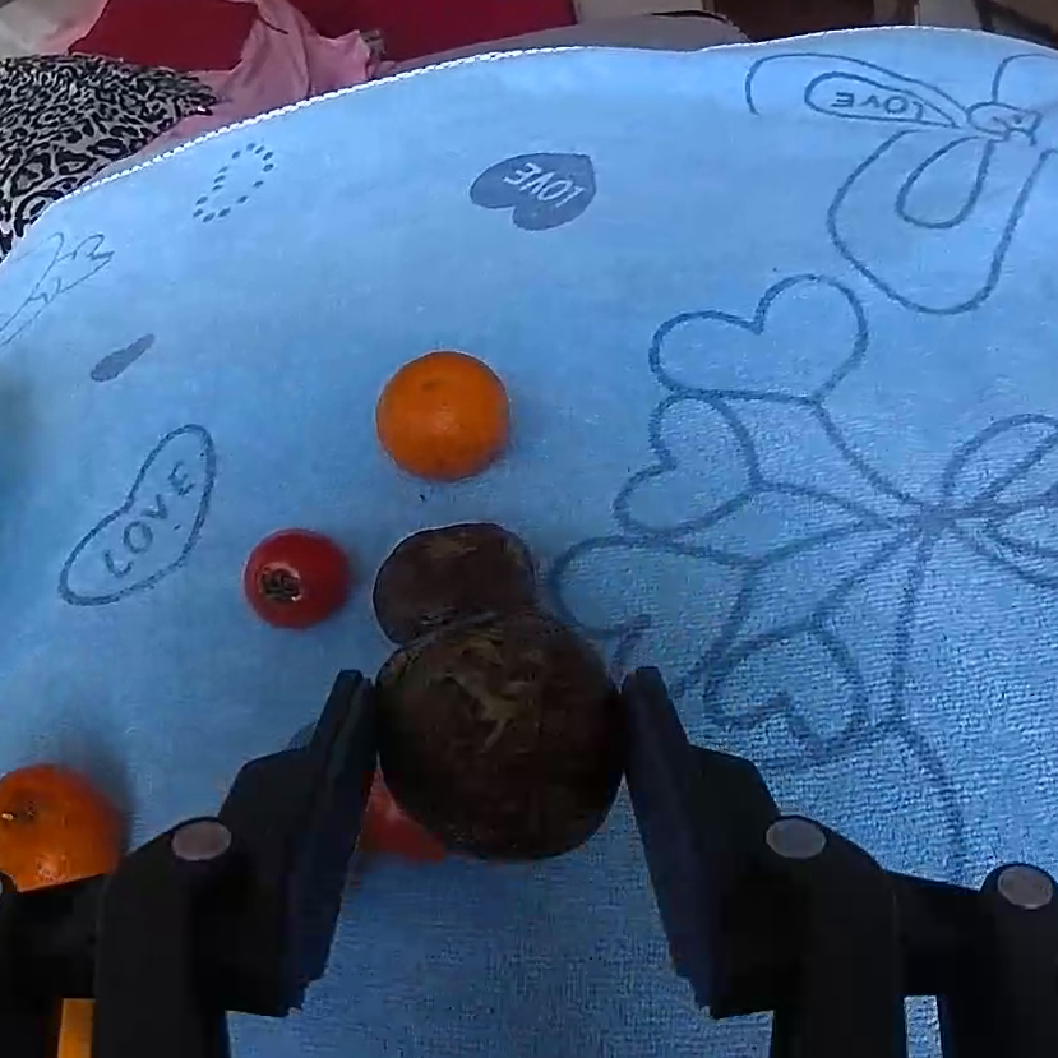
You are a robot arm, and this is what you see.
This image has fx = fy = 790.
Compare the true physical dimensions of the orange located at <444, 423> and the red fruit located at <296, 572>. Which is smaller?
The red fruit.

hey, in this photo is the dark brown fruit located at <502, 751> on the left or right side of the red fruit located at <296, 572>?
Right.

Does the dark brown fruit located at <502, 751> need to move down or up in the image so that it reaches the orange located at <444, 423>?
Up.

